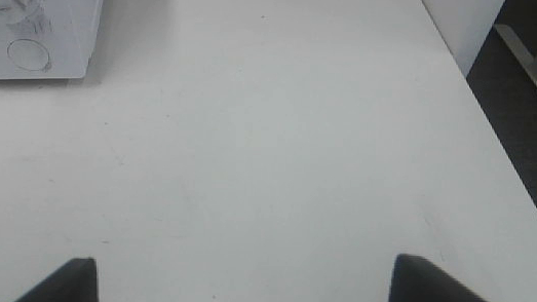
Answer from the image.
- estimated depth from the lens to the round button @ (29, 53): 47.5 cm
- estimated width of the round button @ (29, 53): 3.6 cm
